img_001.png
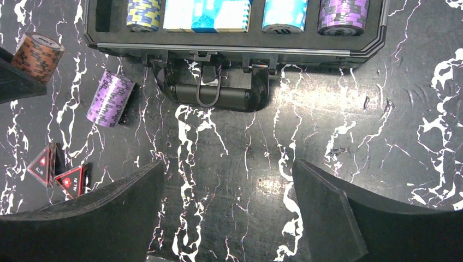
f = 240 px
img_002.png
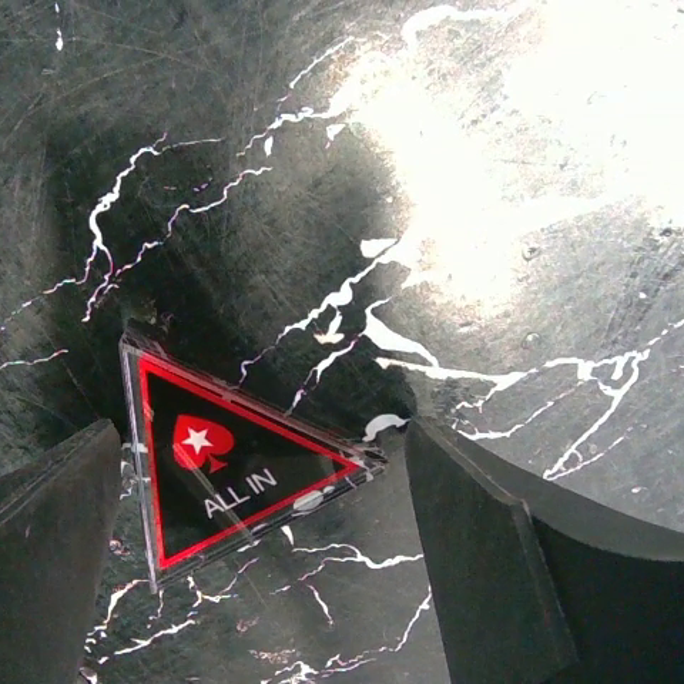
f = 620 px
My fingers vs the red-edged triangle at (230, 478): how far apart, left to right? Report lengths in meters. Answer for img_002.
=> left: 0.008
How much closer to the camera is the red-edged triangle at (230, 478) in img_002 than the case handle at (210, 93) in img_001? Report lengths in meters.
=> 0.124
